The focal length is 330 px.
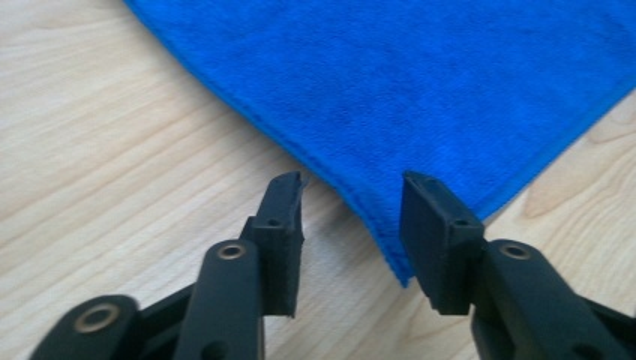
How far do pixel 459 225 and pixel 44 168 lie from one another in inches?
6.48

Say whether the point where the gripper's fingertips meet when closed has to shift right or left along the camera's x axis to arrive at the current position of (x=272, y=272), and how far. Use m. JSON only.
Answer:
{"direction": "left", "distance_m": 0.020}

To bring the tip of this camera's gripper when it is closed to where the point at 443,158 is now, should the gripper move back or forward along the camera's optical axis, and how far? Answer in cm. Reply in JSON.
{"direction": "forward", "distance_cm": 1.8}

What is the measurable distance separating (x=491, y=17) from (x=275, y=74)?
0.417 ft

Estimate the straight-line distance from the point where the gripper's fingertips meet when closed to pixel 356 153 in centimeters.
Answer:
2.5

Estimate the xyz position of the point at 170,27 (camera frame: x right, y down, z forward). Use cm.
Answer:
(-8.1, -8.3, 17.6)

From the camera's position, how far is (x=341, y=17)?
181 millimetres

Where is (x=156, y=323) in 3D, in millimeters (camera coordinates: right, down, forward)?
(-31, 28, 62)

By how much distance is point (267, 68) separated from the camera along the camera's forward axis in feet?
0.540

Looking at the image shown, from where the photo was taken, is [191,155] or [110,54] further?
[110,54]

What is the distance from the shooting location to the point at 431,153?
133 mm

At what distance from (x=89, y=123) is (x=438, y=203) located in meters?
0.157

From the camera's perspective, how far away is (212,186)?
5.42 inches

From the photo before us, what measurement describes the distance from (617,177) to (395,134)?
4.02 inches

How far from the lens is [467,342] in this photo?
113 millimetres

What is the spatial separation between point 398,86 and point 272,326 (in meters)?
0.120

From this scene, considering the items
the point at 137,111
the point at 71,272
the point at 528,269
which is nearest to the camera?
the point at 528,269

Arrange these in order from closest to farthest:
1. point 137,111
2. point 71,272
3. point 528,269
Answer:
1. point 528,269
2. point 71,272
3. point 137,111

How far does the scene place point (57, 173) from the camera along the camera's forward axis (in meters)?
0.139

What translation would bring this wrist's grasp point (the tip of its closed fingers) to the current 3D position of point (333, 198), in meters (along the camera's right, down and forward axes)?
(-0.004, 0.000, 0.014)

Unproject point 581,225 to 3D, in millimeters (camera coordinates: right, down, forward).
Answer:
(108, 19, 133)

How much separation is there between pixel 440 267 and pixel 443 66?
0.125 m

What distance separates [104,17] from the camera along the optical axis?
0.183 metres

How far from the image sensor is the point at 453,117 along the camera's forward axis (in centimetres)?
14.8

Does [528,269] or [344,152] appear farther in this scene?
[344,152]

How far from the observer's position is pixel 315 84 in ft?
0.522
